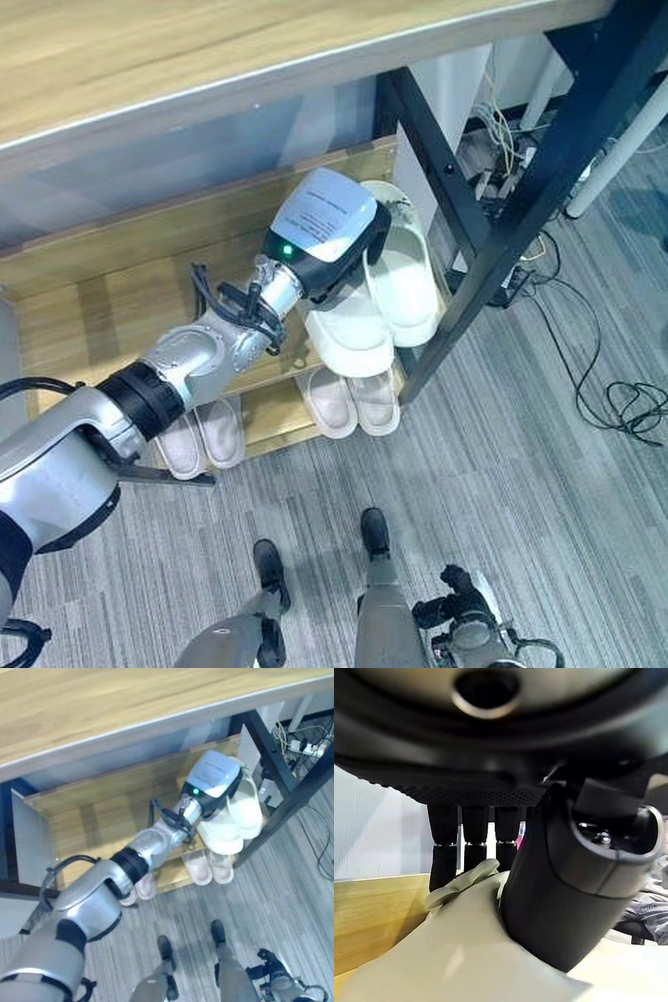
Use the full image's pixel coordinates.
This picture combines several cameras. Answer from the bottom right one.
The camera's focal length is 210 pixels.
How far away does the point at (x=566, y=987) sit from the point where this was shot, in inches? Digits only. 2.7
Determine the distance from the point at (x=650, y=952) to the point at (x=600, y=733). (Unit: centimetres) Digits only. 13.2
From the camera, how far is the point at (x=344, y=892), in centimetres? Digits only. 16.3
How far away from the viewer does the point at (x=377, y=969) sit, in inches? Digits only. 3.7
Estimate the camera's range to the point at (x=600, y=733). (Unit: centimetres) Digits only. 4.8
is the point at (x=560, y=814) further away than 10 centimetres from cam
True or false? false
